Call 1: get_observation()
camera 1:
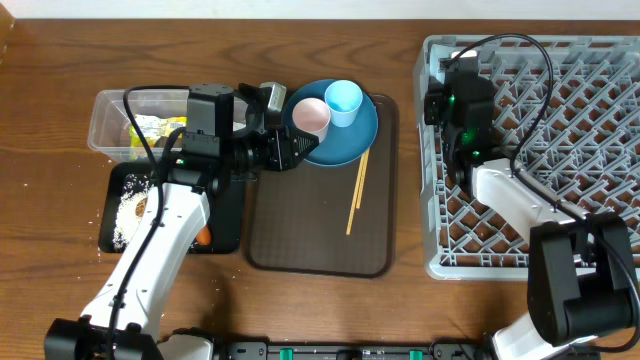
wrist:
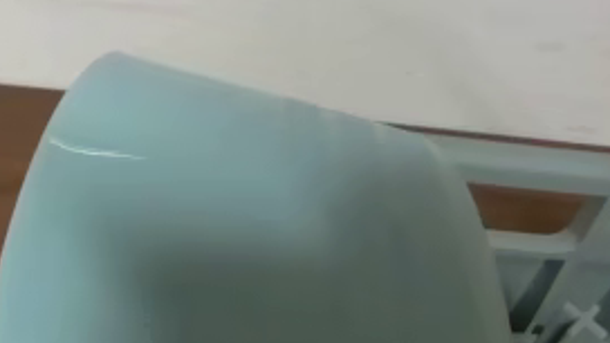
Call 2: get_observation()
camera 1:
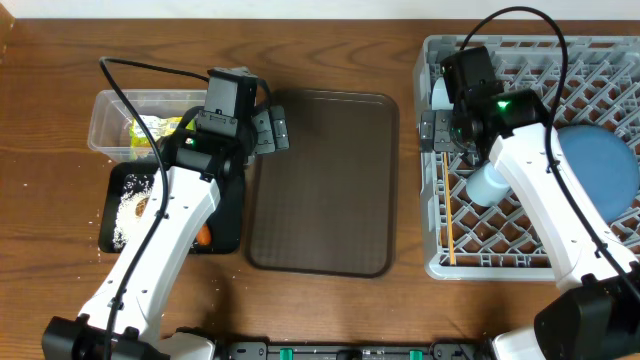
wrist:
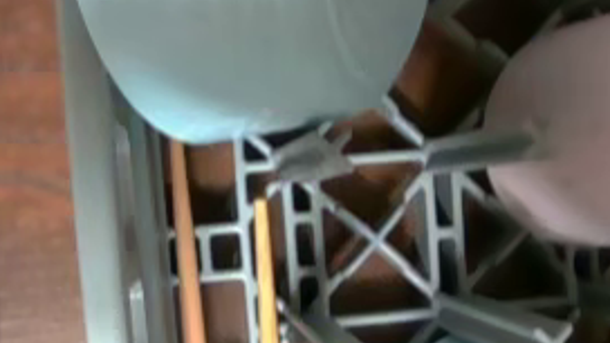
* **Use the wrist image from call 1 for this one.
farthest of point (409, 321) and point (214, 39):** point (214, 39)
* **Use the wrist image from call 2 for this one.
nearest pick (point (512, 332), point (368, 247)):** point (512, 332)
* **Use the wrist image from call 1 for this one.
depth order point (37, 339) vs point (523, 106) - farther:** point (523, 106)
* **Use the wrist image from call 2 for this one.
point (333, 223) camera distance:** 0.253 m
